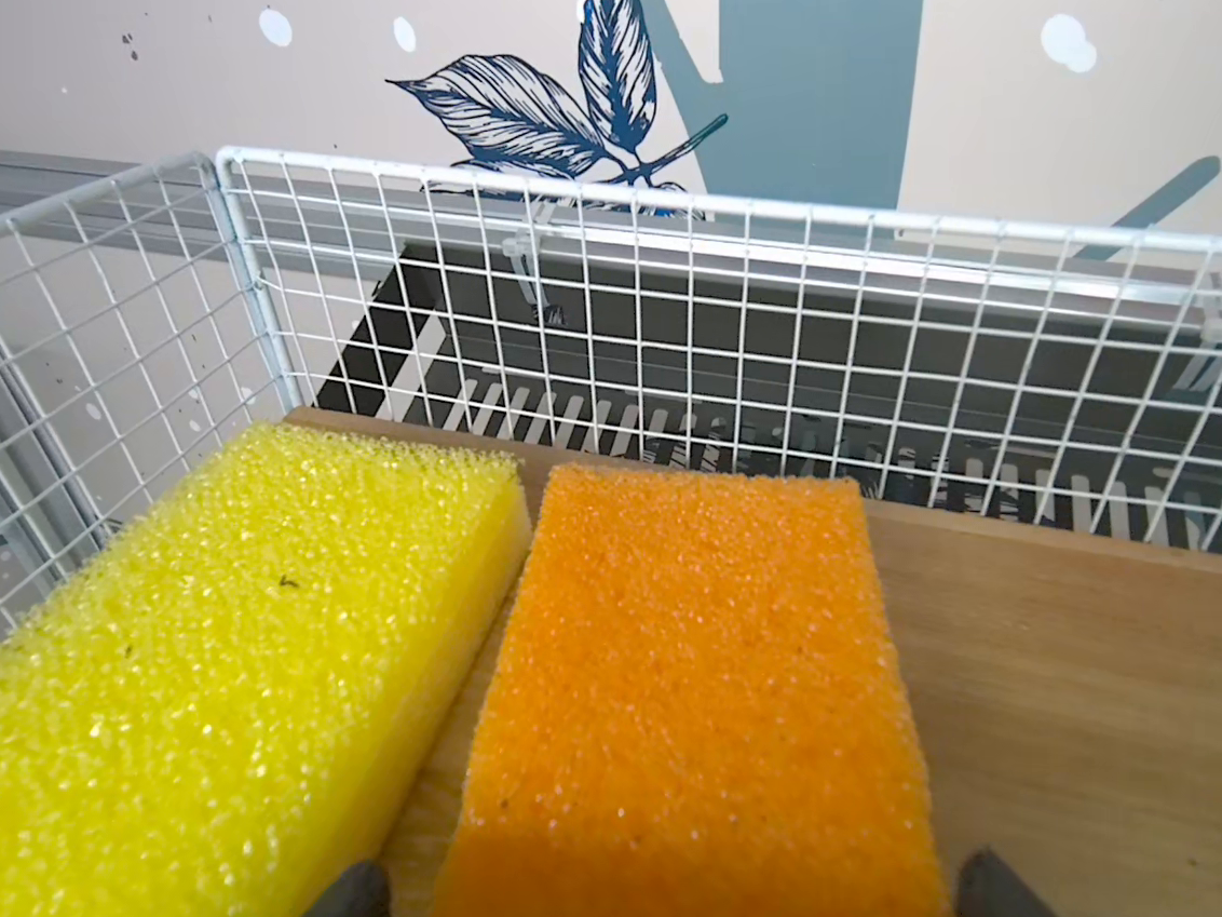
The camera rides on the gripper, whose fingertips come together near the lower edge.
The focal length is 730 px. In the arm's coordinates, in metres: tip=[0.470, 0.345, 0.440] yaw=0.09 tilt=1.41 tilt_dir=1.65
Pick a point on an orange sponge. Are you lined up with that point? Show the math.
Orange sponge: at (695, 713)
Where the gripper would land, going straight down: (667, 892)
Error right in the picture ≈ 0.004 m
Error up in the picture ≈ 0.027 m
Picture right, in the arm's axes = (cos(yaw), sin(yaw)) = (cos(0.09), sin(0.09)) = (0.996, 0.090)
Picture up, in the arm's axes = (-sin(yaw), cos(yaw)) = (-0.090, 0.996)
Move = error right · picture right + error up · picture up = 0.004 · (0.996, 0.090) + 0.027 · (-0.090, 0.996) = (0.002, 0.027) m
New position = tip + move = (0.470, 0.345) + (0.002, 0.027) = (0.472, 0.372) m
Distance to move = √(0.002² + 0.027²) = 0.027 m
Lined up (within 0.02 m)? 0.027 ≥ 0.02, so no
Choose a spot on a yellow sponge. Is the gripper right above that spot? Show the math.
Yellow sponge: at (113, 737)
Where the gripper would land, going straight down: (667, 892)
Error right in the picture ≈ -0.082 m
Error up in the picture ≈ 0.020 m
Picture right, in the arm's axes = (cos(yaw), sin(yaw)) = (cos(0.09), sin(0.09)) = (0.996, 0.090)
Picture up, in the arm's axes = (-sin(yaw), cos(yaw)) = (-0.090, 0.996)
Move = error right · picture right + error up · picture up = -0.082 · (0.996, 0.090) + 0.020 · (-0.090, 0.996) = (-0.083, 0.013) m
New position = tip + move = (0.470, 0.345) + (-0.083, 0.013) = (0.387, 0.358) m
Distance to move = √((-0.083)² + 0.013²) = 0.084 m
Lined up (within 0.02 m)? 0.084 ≥ 0.02, so no
